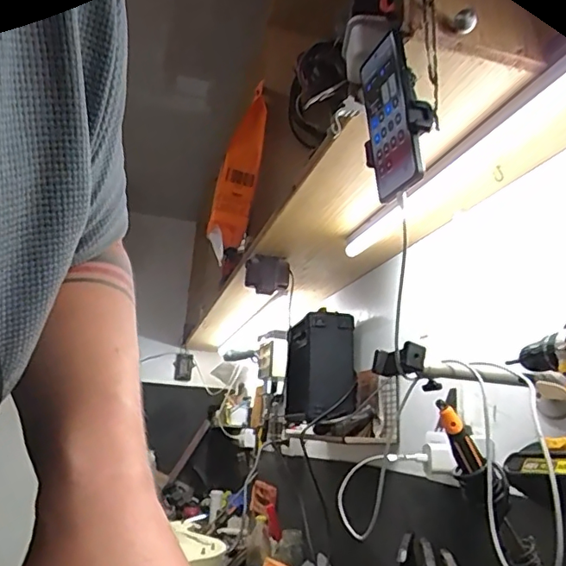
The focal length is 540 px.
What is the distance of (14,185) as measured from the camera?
8.63 inches

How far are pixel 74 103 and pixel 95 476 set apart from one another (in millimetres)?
162

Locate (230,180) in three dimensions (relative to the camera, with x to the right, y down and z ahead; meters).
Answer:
(-0.125, -0.245, 1.306)

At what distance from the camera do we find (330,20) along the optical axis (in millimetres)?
1386

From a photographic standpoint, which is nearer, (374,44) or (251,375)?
(374,44)

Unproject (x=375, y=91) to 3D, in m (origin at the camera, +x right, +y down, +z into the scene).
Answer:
(0.101, -0.209, 0.594)

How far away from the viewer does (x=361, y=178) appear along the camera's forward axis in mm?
889

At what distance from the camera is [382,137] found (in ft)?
1.91

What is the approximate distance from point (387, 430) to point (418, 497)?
0.19 metres

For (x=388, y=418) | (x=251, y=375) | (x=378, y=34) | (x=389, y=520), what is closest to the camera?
(x=378, y=34)

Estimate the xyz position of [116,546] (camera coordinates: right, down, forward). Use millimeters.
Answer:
(-66, 105, 217)

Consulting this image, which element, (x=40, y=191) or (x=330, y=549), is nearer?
(x=40, y=191)

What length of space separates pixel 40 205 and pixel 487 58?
53.7 cm

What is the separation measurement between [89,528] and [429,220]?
0.98m

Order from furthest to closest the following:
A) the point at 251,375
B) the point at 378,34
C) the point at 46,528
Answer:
the point at 251,375, the point at 378,34, the point at 46,528

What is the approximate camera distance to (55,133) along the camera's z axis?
22.9 cm

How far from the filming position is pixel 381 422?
44.39 inches

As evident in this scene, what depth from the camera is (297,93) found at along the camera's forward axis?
144.6cm

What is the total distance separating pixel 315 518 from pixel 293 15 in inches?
51.46

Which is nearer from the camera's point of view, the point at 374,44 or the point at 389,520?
the point at 374,44

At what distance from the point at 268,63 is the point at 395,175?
1.10 metres

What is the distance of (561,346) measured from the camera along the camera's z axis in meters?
0.61

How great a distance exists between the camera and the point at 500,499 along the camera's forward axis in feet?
1.86
